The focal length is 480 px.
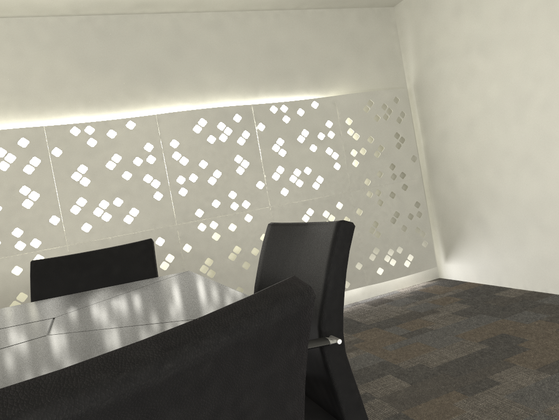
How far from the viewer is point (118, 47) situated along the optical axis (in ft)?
9.24

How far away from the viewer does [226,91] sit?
120 inches

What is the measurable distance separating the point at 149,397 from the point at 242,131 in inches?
109

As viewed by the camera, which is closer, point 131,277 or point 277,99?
point 131,277

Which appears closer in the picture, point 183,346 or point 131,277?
point 183,346

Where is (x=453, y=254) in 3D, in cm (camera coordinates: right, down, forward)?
(123, 31, 342)

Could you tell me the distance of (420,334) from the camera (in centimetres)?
246

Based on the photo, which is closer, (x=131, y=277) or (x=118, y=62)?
(x=131, y=277)

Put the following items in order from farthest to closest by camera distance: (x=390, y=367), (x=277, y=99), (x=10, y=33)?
(x=277, y=99) > (x=10, y=33) > (x=390, y=367)

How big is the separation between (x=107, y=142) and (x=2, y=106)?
559 mm

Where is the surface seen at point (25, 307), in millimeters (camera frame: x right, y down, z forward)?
(-660, 253, 1257)

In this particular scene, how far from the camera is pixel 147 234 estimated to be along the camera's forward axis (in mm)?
2755

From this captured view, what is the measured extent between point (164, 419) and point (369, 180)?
3198mm

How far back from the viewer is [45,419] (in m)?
0.26

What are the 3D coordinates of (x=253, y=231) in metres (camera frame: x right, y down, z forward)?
(-0.16, 0.13, 3.02)

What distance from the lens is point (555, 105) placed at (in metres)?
2.51

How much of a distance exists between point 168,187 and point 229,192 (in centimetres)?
37

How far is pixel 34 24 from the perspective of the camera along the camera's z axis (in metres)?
2.66

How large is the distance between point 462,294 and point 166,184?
1953 millimetres

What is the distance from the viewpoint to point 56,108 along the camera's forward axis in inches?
106

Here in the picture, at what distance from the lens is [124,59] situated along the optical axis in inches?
111

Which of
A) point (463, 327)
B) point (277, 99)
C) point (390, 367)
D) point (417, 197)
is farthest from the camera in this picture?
point (417, 197)

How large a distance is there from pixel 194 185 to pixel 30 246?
3.07 feet
